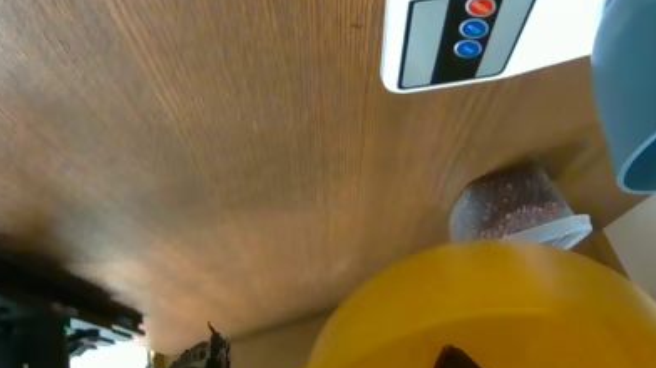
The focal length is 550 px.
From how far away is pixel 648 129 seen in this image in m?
0.18

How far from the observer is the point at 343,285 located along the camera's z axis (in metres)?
0.76

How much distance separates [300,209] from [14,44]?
0.879 feet

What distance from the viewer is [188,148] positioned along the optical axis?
30.4cm

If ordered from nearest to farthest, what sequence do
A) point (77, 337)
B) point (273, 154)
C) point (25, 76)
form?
point (25, 76) < point (273, 154) < point (77, 337)

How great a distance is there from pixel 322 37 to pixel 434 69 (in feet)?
0.20

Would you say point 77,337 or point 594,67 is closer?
point 594,67

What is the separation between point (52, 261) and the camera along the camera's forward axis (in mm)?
396

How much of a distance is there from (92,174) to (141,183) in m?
0.03

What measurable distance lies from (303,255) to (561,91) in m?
0.30

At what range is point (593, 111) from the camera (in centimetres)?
43.0

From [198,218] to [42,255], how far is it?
4.29 inches

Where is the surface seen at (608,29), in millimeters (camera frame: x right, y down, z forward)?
(107, -59, 203)

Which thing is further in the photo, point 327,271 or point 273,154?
point 327,271

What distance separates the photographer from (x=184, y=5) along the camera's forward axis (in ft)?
0.69

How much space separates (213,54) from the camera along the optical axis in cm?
23.9

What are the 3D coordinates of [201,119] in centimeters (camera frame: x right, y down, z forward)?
(-6.5, -3.3, 28.3)

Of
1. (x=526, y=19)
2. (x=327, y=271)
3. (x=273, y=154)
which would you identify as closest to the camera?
(x=526, y=19)

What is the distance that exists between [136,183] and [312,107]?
0.11 metres

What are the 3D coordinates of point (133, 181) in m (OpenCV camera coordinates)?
(-0.114, -0.002, 0.320)

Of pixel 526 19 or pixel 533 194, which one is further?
pixel 533 194

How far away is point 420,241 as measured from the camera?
0.66 metres

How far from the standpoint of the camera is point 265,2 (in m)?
0.22
